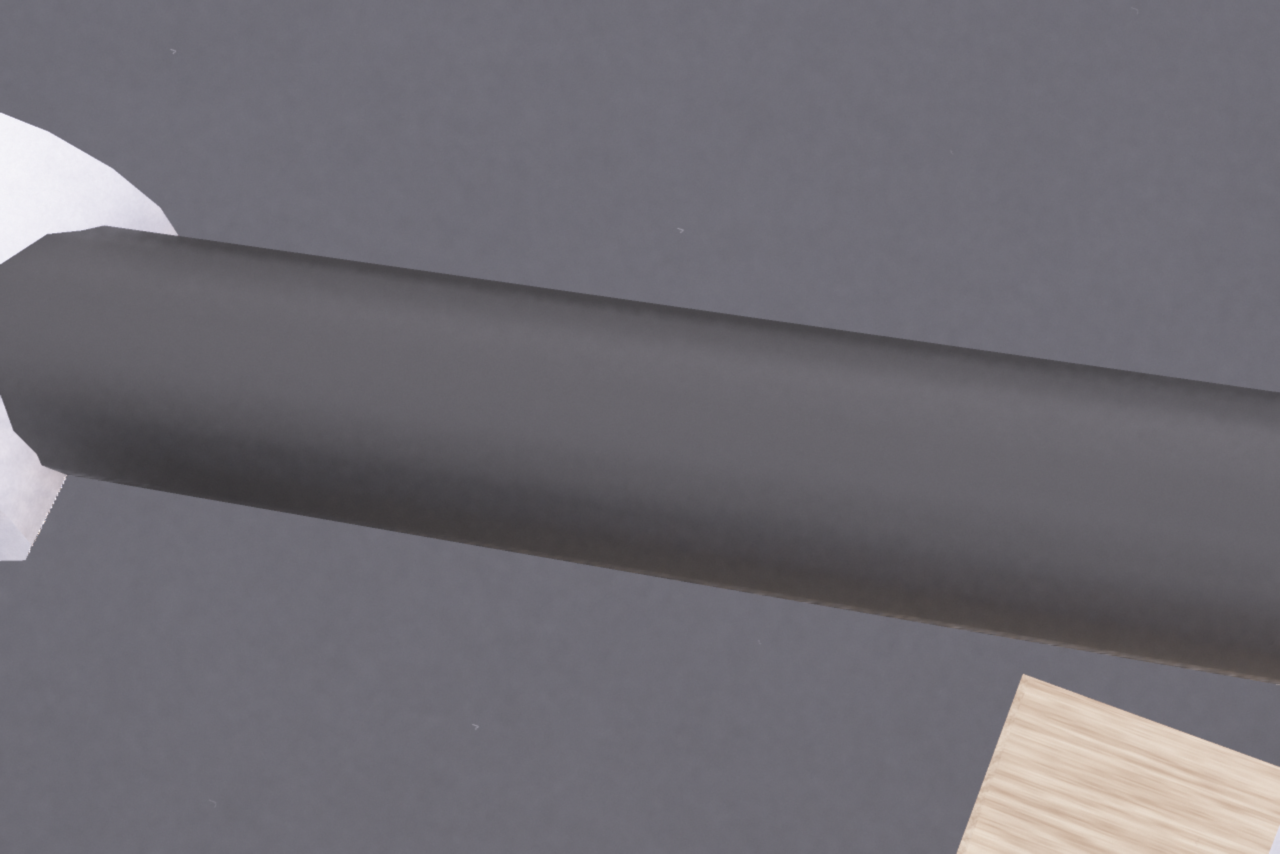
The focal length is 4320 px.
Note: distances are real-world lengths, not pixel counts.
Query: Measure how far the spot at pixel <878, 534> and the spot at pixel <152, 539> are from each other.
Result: 101.3 centimetres
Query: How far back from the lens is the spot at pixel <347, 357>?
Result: 71.4 centimetres
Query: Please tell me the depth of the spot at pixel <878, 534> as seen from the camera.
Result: 67.2 centimetres
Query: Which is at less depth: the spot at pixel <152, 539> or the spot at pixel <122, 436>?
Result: The spot at pixel <122, 436>
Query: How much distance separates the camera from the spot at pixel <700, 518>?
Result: 68.7 centimetres
